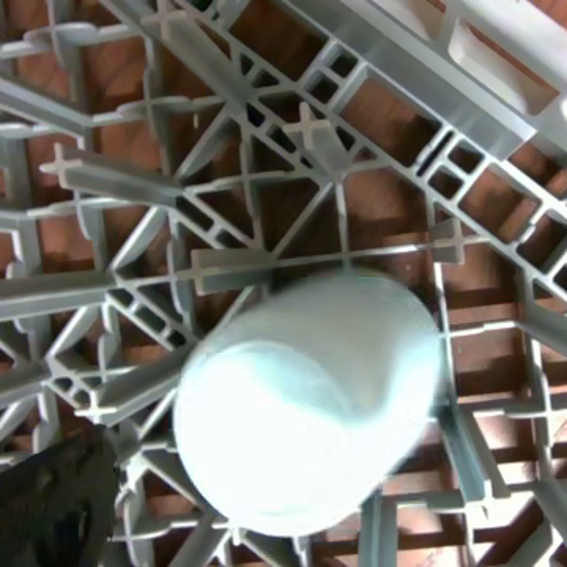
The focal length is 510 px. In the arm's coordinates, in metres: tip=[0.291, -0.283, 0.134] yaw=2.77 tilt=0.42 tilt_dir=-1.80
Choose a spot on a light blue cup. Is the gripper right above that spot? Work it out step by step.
Light blue cup: pixel (311, 400)
Going straight down, the gripper lands at: (359, 425)
Error right in the picture ≈ -0.012 m
Error up in the picture ≈ 0.005 m
Picture right, in the arm's axes = (cos(yaw), sin(yaw)) = (cos(2.77), sin(2.77)) = (-0.932, 0.363)
Picture up, in the arm's axes = (-sin(yaw), cos(yaw)) = (-0.363, -0.932)
Move = error right × picture right + error up × picture up = -0.012 × (-0.932, 0.363) + 0.005 × (-0.363, -0.932) = (0.009, -0.009) m
New position = tip + move = (0.291, -0.283) + (0.009, -0.009) = (0.300, -0.292) m
Distance to move = √(0.009² + (-0.009)²) = 0.013 m
Lined up (within 0.02 m)? 0.013 < 0.02, so yes
